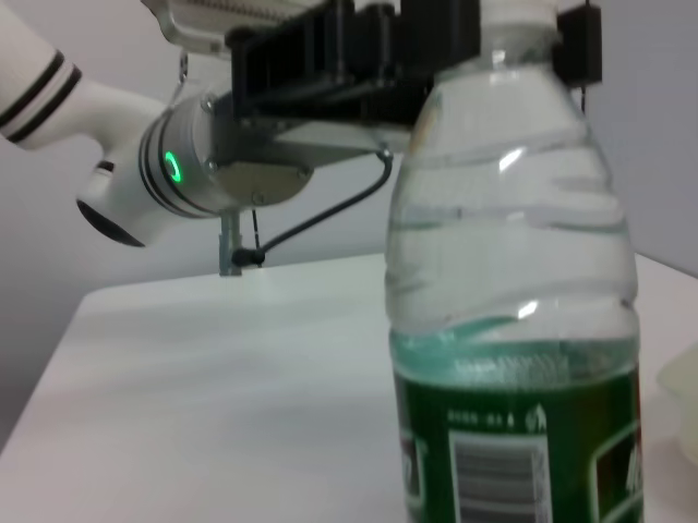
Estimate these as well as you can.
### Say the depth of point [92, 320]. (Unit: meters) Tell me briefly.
The distance between the lens and point [92, 320] is 0.639 meters.

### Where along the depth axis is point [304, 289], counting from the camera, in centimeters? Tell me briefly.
The depth of point [304, 289] is 69.2 centimeters.

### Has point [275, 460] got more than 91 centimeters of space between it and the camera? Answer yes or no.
No

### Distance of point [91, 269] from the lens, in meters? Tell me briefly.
From the viewpoint of this photo, point [91, 269] is 0.745 meters away.

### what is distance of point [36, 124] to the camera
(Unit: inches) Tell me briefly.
The z-distance from the camera to point [36, 124] is 13.0 inches.

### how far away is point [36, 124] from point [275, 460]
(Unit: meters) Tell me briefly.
A straight line from point [275, 460] to point [36, 124] would be 0.224 meters long.

